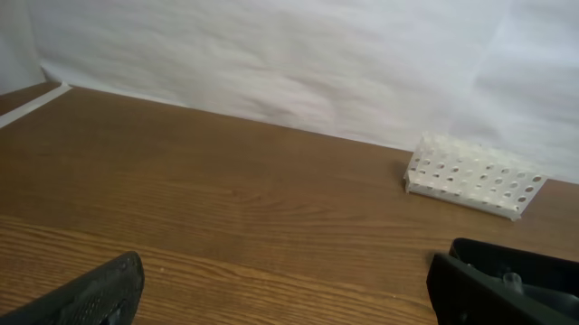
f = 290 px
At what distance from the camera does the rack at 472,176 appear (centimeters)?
It's about 45.2 centimeters away.
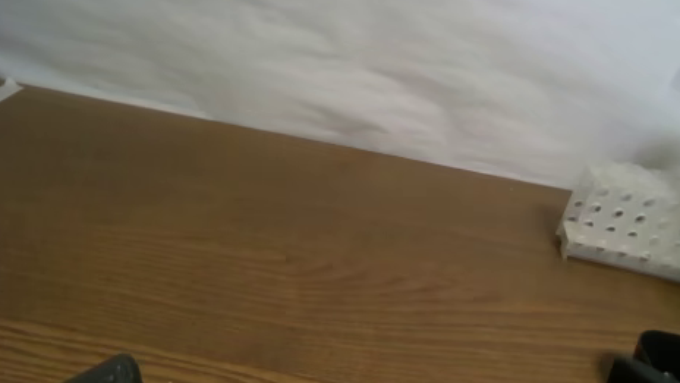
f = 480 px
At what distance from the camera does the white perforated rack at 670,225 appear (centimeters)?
It's about 43.1 centimeters away.
